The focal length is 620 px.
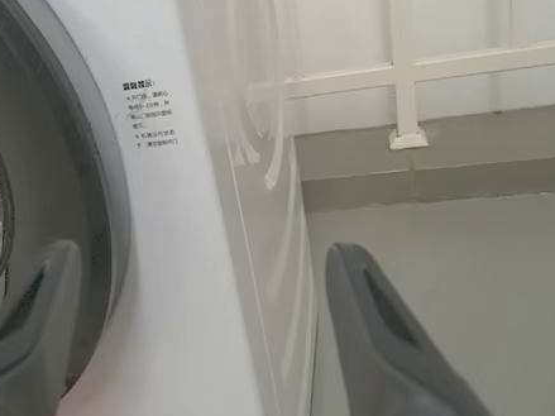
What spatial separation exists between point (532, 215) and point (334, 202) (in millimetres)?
296

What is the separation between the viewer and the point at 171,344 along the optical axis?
0.455 metres

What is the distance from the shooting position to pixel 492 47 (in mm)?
1051

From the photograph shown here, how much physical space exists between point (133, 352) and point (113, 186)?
5.84 inches

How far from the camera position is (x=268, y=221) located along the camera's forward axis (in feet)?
1.785

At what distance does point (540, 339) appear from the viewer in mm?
791

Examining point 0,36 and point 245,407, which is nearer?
point 0,36

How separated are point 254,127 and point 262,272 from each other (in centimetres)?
12.1

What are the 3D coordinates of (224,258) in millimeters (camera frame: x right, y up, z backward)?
(-35, -33, -419)

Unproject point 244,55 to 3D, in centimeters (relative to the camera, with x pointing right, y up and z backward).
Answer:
(-2.6, 12.6, -50.3)

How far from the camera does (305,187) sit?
1.037 meters

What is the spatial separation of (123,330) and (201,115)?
180 millimetres

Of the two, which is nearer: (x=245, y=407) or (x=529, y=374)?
(x=245, y=407)

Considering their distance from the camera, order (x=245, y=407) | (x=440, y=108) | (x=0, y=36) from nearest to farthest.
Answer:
(x=0, y=36) < (x=245, y=407) < (x=440, y=108)

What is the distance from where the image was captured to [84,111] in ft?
1.147

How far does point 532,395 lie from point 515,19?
58.7 centimetres

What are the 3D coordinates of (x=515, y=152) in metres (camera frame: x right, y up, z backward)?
(0.373, 0.091, -1.044)

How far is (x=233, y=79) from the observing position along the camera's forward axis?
18.12 inches

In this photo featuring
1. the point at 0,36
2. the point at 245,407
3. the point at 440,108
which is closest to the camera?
the point at 0,36

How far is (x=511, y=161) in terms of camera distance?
1.023 metres

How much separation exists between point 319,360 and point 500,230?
0.396 metres

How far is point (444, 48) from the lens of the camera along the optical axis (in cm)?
105.5
